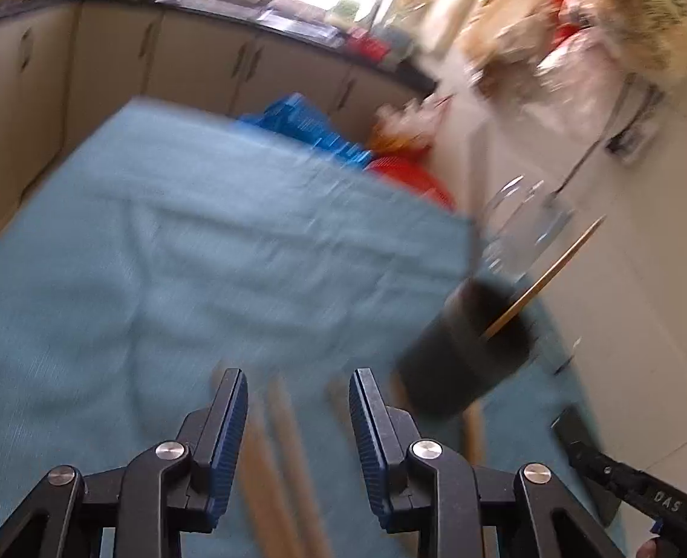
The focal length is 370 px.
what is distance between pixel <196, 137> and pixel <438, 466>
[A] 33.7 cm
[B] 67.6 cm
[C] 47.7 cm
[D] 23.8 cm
C
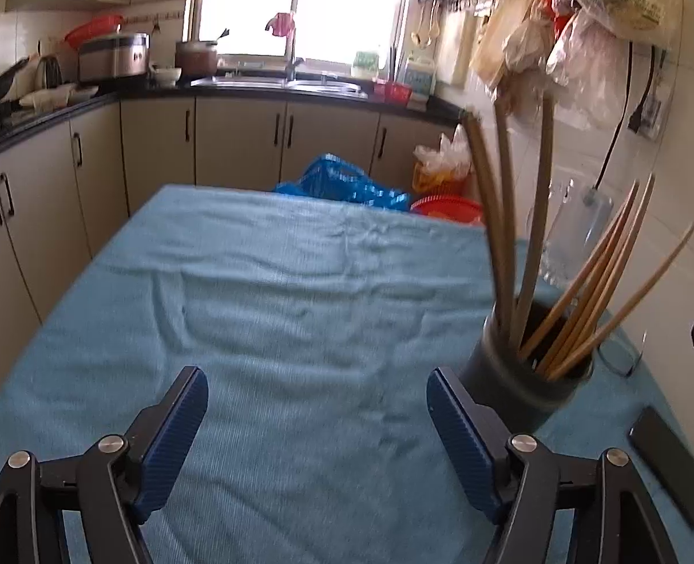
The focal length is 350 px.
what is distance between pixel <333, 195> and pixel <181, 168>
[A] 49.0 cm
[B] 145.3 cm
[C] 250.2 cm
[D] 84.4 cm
D
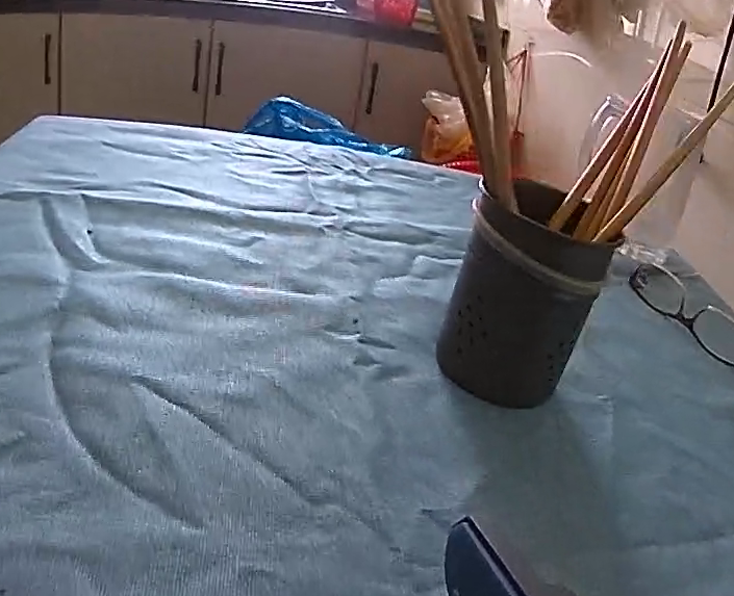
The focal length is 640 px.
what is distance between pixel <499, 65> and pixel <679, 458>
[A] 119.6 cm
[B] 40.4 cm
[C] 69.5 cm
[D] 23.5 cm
D
